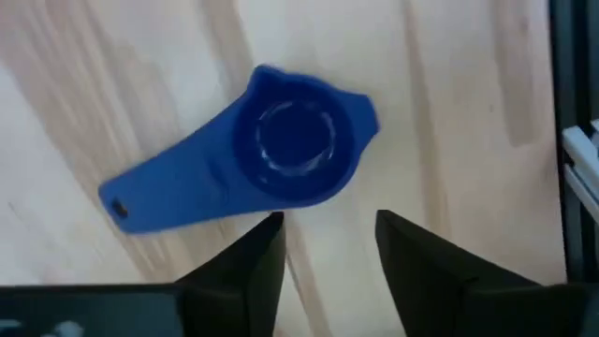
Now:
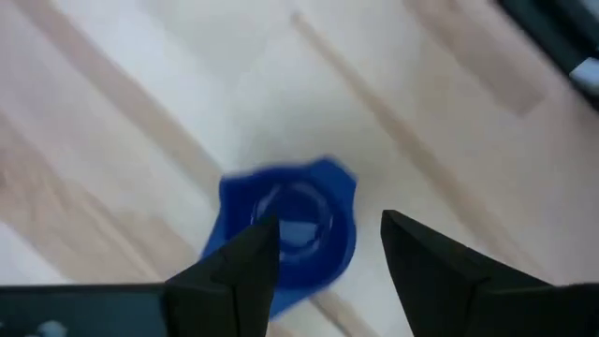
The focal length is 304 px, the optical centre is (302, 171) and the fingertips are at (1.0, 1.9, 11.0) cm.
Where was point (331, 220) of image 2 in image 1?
[332, 151]
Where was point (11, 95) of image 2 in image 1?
out of view
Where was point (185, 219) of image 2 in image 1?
[190, 86]
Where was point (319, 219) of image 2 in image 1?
[326, 147]
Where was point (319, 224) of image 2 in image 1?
[323, 151]
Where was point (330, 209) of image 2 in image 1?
[335, 142]
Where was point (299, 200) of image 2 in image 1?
[314, 121]
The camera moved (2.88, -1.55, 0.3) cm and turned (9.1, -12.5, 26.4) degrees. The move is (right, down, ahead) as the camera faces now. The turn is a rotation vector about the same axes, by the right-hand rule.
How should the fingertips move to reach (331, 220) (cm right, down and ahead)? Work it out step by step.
Same point in image 1: (332, 151)
Lens distortion: small
Corrected for the turn = (332, 151) rotated by (-9.1, 12.5, -26.4) degrees = (398, 171)
Shift in x = 398 - 331 = 67 px
Pixels from centre = 398 - 302 = 96 px
Depth = (focal length * move right - pixels from centre * move ahead) / shift = (304 * 2.88 - 96 * 0.3) / 67 = (875.52 - 28.8) / 67 = 846.72 / 67 = 12.6 cm
Right of the camera = (x - centre x) * depth / focal length = (331 - 302) * 12.6 / 304 = 1.2 cm
Down from the camera = (y - centre y) * depth / focal length = (220 - 171) * 12.6 / 304 = 2.0 cm
From the fingertips = (right, down, depth) - fingertips = (1.2, 2.0, 12.6) - (1.0, 1.9, 11.0) = (0.2, 0.1, 1.6) cm
Between the fingers? no
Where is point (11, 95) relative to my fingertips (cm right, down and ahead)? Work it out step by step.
Same point in image 1: out of view, so can't triangulate
Estimated depth ≈ 14.8 cm
Right of the camera ≈ -14.3 cm
Down from the camera ≈ -3.8 cm
From the fingertips = (right, down, depth) - fingertips = (-14.3, -3.8, 14.8) - (1.0, 1.9, 11.0) = (-15.3, -5.7, 3.8) cm
Between the fingers? no
